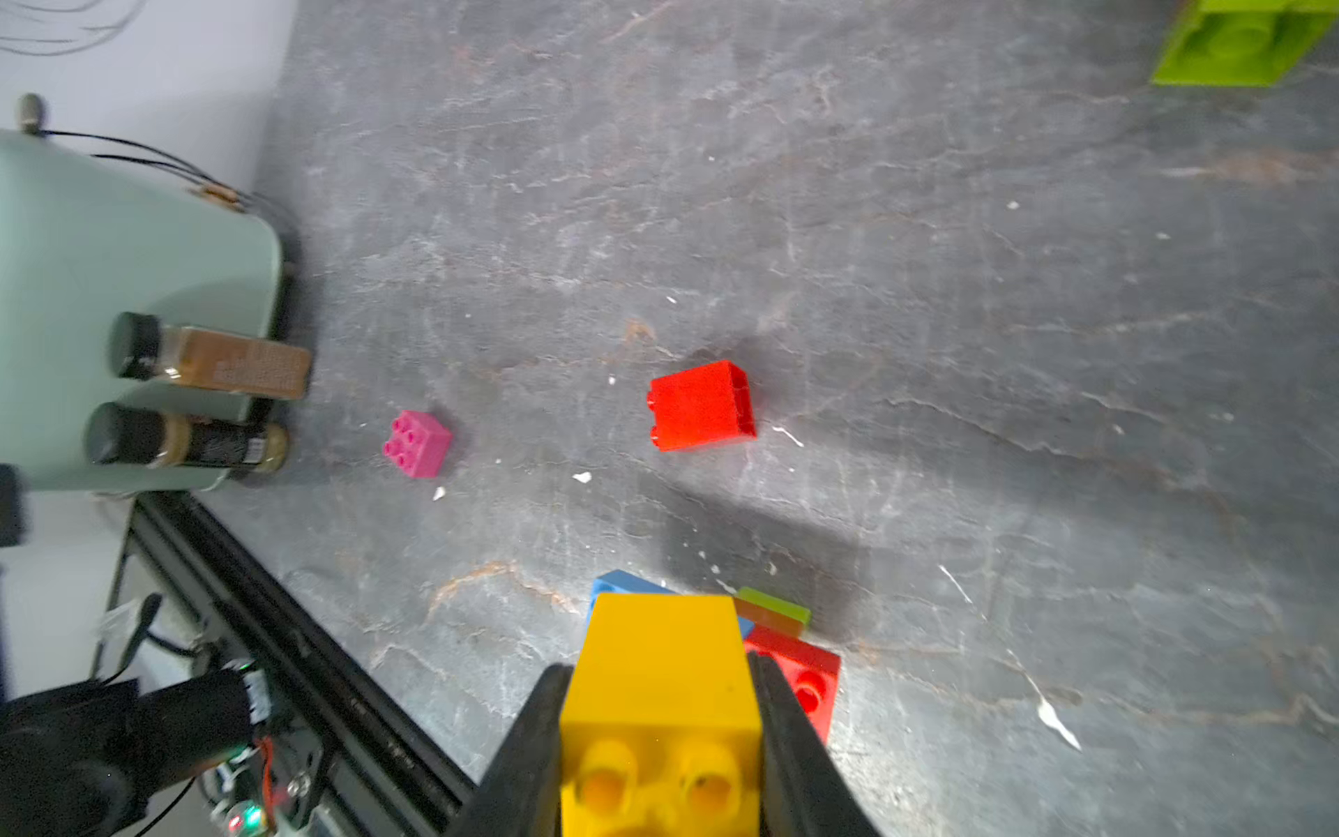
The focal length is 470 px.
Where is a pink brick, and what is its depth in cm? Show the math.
Pixel: (418, 443)
Opposite edges: (391, 432), (445, 456)
Apparent span = √((445 - 391)² + (456 - 432)²) = 59 px
Real span ≈ 3.8 cm
Distance from the camera = focal length · real span / apparent span = 470 · 3.8 / 59 = 30.3 cm
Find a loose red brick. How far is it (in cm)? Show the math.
Pixel: (702, 406)
Opposite edges: (693, 369), (706, 445)
Apparent span = √((706 - 693)² + (445 - 369)²) = 77 px
Real span ≈ 3.2 cm
Distance from the camera = focal length · real span / apparent span = 470 · 3.2 / 77 = 19.5 cm
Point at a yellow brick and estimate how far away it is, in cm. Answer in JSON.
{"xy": [659, 714], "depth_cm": 7.3}
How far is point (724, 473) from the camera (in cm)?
23.1
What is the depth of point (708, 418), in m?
0.204
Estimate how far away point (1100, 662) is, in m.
0.165
